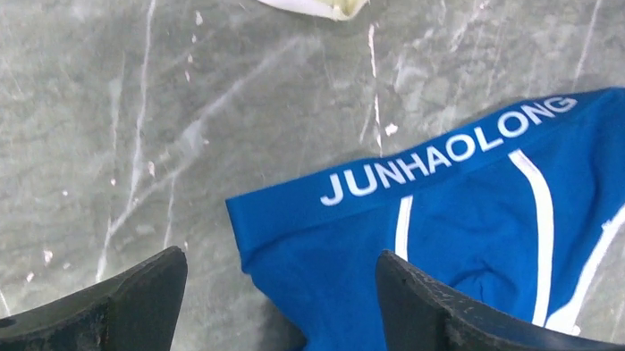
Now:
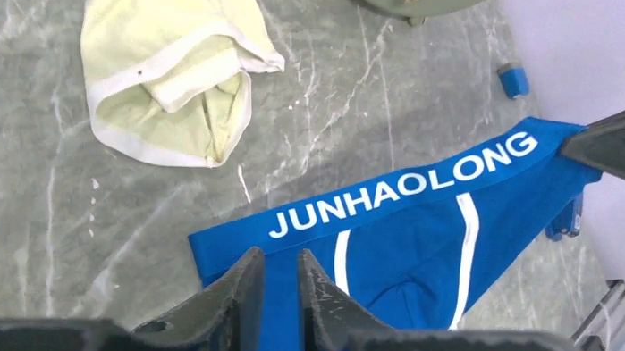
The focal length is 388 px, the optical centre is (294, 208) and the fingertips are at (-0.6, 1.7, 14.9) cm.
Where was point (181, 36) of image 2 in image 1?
out of view
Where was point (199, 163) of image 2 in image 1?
[323, 13]
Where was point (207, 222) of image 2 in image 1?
[316, 91]
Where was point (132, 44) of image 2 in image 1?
out of view
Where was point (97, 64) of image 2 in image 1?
out of view
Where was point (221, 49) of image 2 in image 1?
out of view
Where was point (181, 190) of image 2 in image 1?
[294, 44]
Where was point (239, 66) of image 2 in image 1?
out of view
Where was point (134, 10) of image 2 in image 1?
out of view
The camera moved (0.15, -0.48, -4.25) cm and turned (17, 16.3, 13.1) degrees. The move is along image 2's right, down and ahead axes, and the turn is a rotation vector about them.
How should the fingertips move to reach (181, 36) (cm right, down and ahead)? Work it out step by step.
Match in image 1: out of view, so can't triangulate
Depth ≈ 25.8 cm
Right of the camera ≈ -7.6 cm
Down from the camera ≈ -11.6 cm
Offset = (right, down, depth) - fingertips = (-7.6, -11.6, 25.8) - (-0.6, 1.7, 14.9) = (-7.0, -13.3, 10.9) cm
Would the fingertips close on that exact spot? no
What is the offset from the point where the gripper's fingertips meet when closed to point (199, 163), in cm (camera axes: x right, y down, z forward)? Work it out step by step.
Match in image 1: (323, 13)
Lens distortion: small
Corrected for the turn = (323, 13) rotated by (-17, -16.3, -13.1) degrees = (184, 149)
Shift in x = 184 - 199 = -15 px
Pixels from centre = 184 - 294 = -110 px
Depth = (focal length × move right - pixels from centre × move ahead) / shift = (388 × 0.15 - (-110) × (-4.25)) / (-15) = (58.2 - 467.5) / (-15) = -409.3 / (-15) = 27.3 cm
Right of the camera = (x - centre x) × depth / focal length = (199 - 294) × 27.3 / 388 = -6.7 cm
Down from the camera = (y - centre y) × depth / focal length = (163 - 208) × 27.3 / 388 = -3.2 cm
Offset = (right, down, depth) - fingertips = (-6.7, -3.2, 27.3) - (-0.6, 1.7, 14.9) = (-6.1, -4.9, 12.4) cm
Would the fingertips close on that exact spot? no
